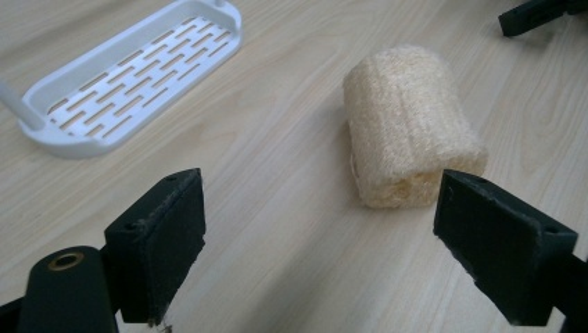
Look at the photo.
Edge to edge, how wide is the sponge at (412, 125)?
5.9 cm

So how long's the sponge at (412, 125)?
8.6 cm

